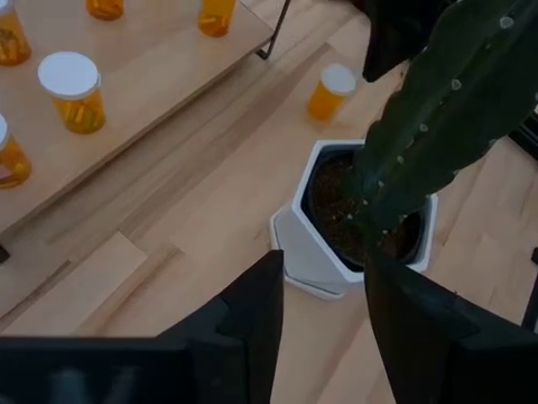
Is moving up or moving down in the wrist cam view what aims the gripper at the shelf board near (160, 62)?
Up

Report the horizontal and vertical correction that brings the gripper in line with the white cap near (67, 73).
Left: 20.3 cm and up: 5.6 cm

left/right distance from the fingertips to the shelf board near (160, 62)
Left: 16.7 cm

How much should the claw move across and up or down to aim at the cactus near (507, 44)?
Right: 8.1 cm and up: 6.8 cm

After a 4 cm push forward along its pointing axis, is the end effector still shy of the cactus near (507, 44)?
Yes

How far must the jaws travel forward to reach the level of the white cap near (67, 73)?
22.4 cm

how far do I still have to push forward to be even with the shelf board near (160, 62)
34.8 cm

